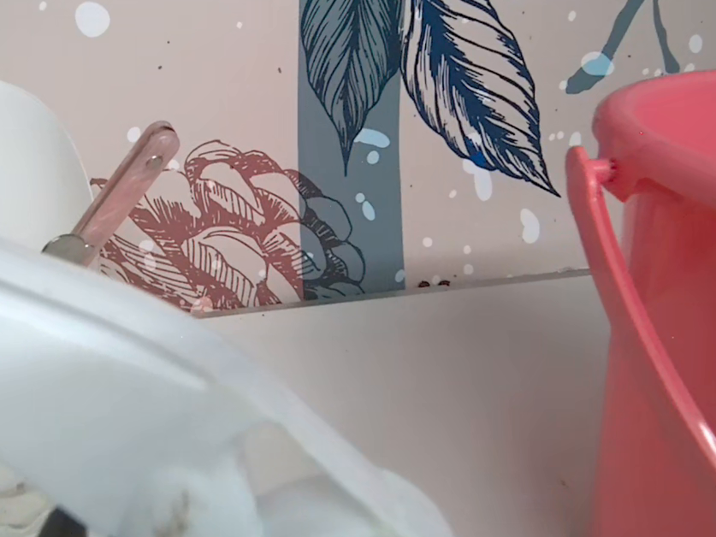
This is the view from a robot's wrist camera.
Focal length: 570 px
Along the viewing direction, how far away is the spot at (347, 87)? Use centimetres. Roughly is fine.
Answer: The spot at (347, 87) sits about 46cm away.
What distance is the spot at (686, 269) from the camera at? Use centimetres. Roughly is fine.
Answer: The depth is 18cm.
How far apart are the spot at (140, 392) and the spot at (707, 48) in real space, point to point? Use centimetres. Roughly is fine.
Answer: My estimate is 62cm.
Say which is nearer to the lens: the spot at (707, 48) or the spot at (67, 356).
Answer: That would be the spot at (67, 356).
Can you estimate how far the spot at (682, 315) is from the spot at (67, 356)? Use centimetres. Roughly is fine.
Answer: My estimate is 17cm.
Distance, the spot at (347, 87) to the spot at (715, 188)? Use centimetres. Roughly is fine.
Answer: The distance is about 33cm.
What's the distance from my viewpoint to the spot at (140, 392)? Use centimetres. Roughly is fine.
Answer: 6cm, roughly.
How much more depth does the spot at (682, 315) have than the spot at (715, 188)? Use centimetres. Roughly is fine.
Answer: Estimated 3cm.
